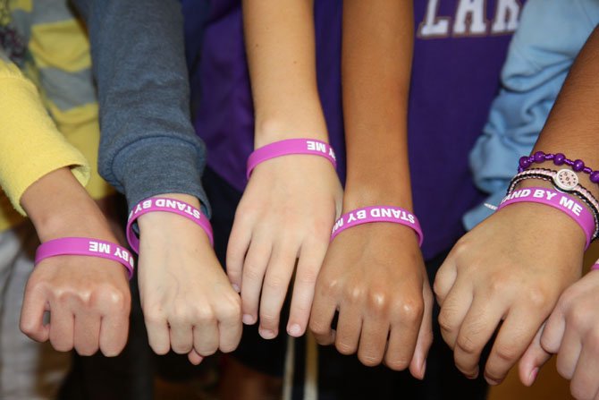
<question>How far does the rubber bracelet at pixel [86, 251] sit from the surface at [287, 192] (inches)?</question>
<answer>5.6</answer>
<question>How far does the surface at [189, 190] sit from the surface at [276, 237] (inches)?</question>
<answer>2.7</answer>
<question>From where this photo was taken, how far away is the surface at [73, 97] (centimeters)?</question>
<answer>93.6</answer>
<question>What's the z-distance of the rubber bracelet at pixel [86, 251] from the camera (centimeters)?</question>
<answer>69.2</answer>
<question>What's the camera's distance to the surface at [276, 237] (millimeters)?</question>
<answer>713</answer>
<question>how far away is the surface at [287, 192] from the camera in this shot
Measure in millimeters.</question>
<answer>724</answer>
